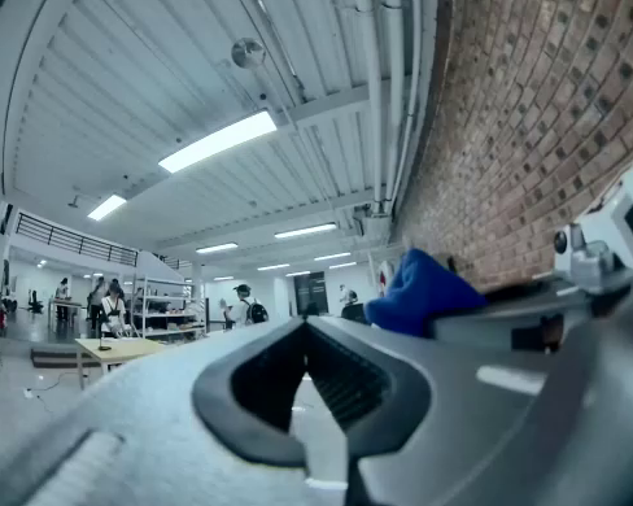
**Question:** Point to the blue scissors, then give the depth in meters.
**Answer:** I can't spot any blue scissors.

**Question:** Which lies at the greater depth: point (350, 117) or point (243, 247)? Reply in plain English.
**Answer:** Point (243, 247), it's more distant.

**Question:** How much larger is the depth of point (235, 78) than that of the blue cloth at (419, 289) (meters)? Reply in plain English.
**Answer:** Just about 0.86m.

